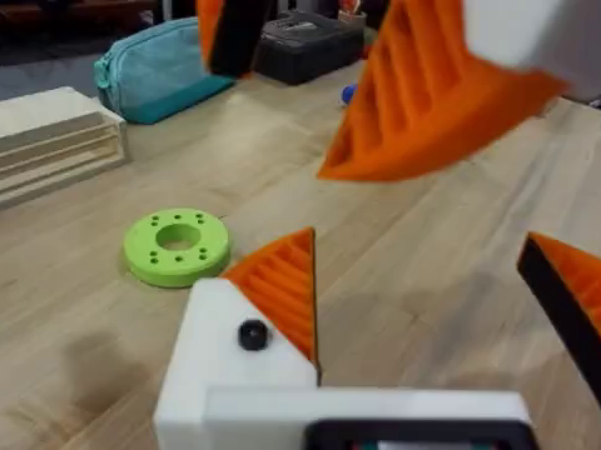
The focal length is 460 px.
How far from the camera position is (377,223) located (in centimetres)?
47.8

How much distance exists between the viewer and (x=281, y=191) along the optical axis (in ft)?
1.661

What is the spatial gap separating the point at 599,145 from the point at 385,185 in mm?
410

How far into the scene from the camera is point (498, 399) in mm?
99

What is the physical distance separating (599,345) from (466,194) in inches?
16.40

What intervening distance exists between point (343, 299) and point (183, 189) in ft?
0.715

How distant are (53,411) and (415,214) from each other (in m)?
0.373

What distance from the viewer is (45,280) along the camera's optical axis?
14.56 inches

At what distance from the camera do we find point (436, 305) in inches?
15.42

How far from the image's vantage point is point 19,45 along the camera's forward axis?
131.7 cm

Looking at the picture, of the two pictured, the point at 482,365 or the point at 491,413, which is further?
the point at 482,365

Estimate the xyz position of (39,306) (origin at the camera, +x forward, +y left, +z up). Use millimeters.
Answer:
(349, 196, -62)

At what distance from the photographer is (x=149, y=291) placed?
371mm

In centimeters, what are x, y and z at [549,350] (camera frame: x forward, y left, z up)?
(36.4, -20.3, -10.2)

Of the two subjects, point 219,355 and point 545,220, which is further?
point 545,220

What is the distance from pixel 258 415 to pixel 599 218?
572 millimetres

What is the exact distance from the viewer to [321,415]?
9.6cm

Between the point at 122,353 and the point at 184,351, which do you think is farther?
the point at 122,353

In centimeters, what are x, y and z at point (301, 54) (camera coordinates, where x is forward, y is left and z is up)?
(72.8, -0.1, 27.2)

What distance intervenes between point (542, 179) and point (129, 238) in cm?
51.1

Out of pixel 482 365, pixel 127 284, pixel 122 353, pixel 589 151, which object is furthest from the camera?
pixel 589 151

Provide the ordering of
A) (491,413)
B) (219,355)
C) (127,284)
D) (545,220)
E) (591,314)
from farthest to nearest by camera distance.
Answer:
(545,220)
(127,284)
(591,314)
(219,355)
(491,413)

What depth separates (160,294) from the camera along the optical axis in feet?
1.216
